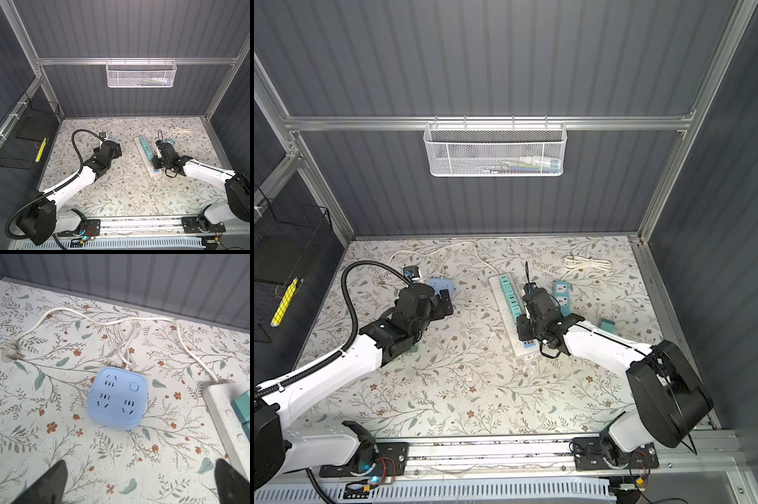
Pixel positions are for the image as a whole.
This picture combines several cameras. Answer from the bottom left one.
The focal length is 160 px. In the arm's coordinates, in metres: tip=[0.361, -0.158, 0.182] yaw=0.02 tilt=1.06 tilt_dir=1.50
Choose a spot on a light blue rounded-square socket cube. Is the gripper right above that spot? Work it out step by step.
Light blue rounded-square socket cube: at (117, 399)
Spot straight below the gripper: (121, 482)
Gap right in the image ≈ -0.016 m
Gap up in the image ≈ 0.112 m
Image right, in the arm's axes = (cos(yaw), sin(yaw)) = (cos(0.02), sin(0.02)) = (1.000, 0.020)
Image up, in the arm's axes = (-sin(yaw), cos(yaw)) = (-0.020, 1.000)
Move = gap right × image right + gap up × image up = -0.016 × (1.000, 0.020) + 0.112 × (-0.020, 1.000) = (-0.018, 0.112) m
Goal = tip + move = (0.361, -0.158) + (-0.018, 0.112) = (0.343, -0.046) m
Distance to move = √((-0.018)² + 0.112²) = 0.113 m
Lined up (within 0.02 m)? 0.113 ≥ 0.02, so no
